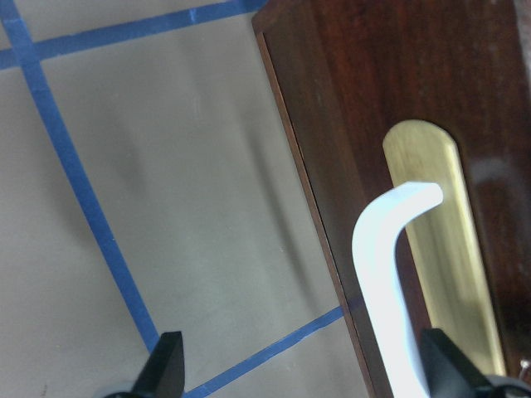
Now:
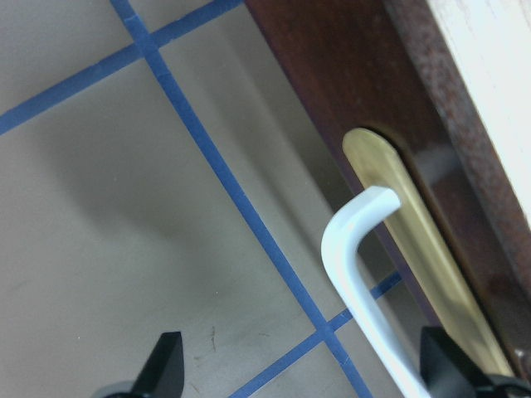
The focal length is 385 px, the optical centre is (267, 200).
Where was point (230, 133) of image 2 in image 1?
[109, 170]
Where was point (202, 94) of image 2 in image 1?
[83, 121]
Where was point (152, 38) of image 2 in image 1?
[34, 48]
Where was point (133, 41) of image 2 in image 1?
[10, 46]
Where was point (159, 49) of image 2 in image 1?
[41, 61]
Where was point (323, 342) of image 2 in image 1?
out of view
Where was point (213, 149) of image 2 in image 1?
[85, 184]
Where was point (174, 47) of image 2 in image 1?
[60, 63]
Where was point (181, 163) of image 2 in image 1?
[41, 193]
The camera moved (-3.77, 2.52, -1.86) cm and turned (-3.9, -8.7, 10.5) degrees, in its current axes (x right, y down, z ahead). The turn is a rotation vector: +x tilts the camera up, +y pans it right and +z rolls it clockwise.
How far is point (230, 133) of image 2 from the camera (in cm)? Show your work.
Same point in image 1: (109, 170)
Lens distortion: small
With the camera's turn undone = (109, 170) rotated by (3.9, 8.7, -10.5) degrees = (168, 169)
Parallax in x = 168 - 230 = -62 px
Pixels from centre = 168 - 267 = -99 px
Depth = (focal length * move right - pixels from centre * move ahead) / parallax = (385 * (-3.77) - (-99) * (-1.86)) / (-62) = (-1451.45 - 184.14) / (-62) = -1635.59 / (-62) = 26.4 cm
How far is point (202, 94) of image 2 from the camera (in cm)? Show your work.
Same point in image 1: (83, 121)
Lens distortion: small
With the camera's turn undone = (83, 121) rotated by (3.9, 8.7, -10.5) degrees = (136, 127)
Parallax in x = 136 - 202 = -66 px
Pixels from centre = 136 - 267 = -131 px
Depth = (focal length * move right - pixels from centre * move ahead) / parallax = (385 * (-3.77) - (-131) * (-1.86)) / (-66) = (-1451.45 - 243.66) / (-66) = -1695.11 / (-66) = 25.7 cm
